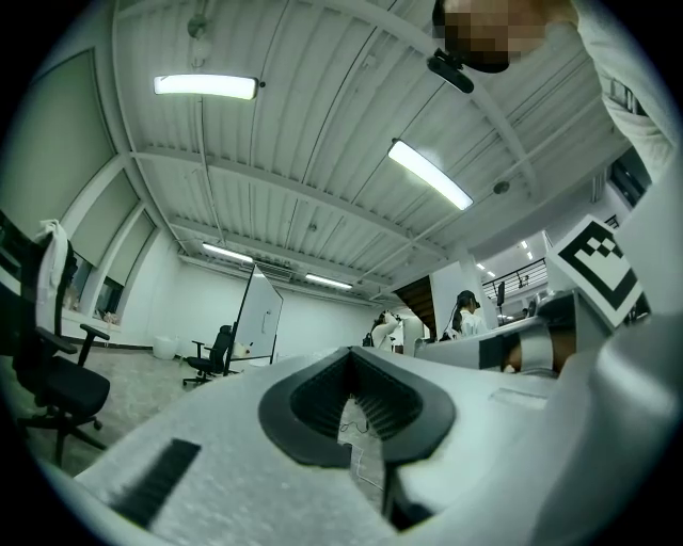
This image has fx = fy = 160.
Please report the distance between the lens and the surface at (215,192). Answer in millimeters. roughly 2011mm
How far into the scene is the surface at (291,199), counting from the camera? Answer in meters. roughly 2.203m
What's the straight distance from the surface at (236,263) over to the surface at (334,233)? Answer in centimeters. roughly 289.9cm
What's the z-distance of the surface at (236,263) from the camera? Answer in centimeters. roughly 377.5cm
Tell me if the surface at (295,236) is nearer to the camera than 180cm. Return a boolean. false
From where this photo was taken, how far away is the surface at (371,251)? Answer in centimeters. roughly 324.0cm
